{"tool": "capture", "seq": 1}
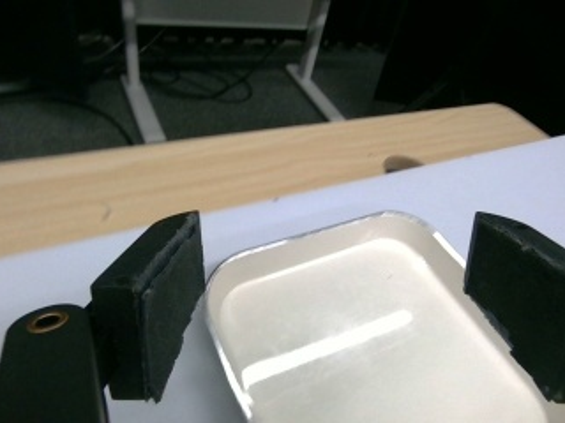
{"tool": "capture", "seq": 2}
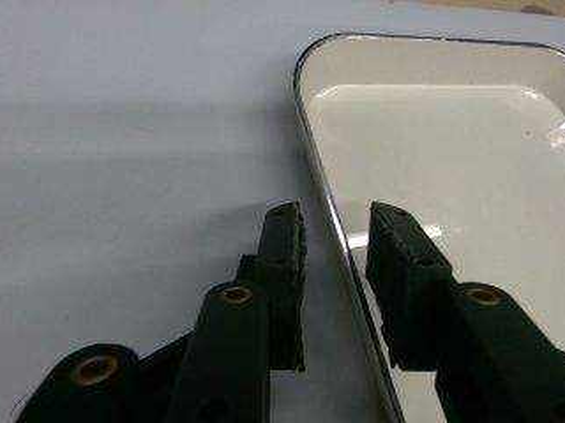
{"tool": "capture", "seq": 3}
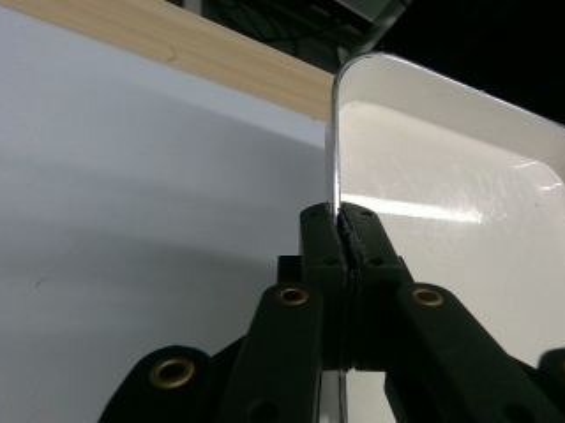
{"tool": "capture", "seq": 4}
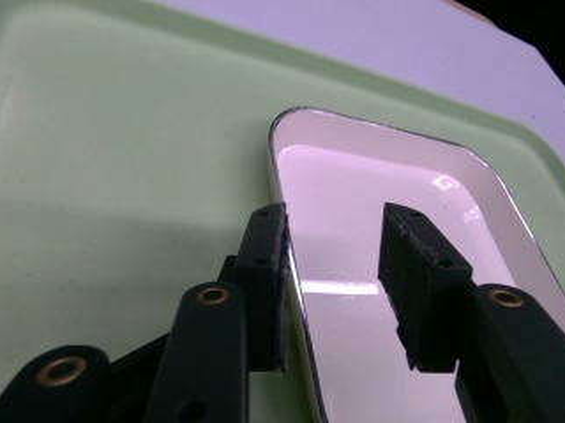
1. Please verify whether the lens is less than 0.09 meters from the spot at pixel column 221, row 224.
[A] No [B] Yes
[A]
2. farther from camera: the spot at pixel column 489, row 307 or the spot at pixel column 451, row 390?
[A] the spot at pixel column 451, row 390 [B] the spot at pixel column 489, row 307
[A]
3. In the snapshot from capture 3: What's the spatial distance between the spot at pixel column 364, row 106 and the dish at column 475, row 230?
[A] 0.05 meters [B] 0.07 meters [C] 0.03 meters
[B]
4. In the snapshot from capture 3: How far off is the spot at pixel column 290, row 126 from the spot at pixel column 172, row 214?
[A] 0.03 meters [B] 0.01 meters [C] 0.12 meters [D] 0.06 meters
[C]
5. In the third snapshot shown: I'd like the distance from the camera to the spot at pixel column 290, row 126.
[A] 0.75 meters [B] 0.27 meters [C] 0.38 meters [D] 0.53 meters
[B]
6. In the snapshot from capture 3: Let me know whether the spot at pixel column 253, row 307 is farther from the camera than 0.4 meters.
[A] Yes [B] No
[B]
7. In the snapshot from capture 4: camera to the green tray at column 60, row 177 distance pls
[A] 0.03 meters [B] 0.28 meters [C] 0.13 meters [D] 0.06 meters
[C]
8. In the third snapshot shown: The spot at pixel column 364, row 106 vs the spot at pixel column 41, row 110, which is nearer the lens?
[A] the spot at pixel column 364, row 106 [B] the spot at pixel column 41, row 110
[A]
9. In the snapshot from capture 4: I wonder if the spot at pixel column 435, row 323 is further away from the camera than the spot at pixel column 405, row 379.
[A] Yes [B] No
[B]
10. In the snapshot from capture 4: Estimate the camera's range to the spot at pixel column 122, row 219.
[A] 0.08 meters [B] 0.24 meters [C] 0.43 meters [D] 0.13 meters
[D]
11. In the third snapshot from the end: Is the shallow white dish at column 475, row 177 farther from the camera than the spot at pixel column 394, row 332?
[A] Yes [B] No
[A]
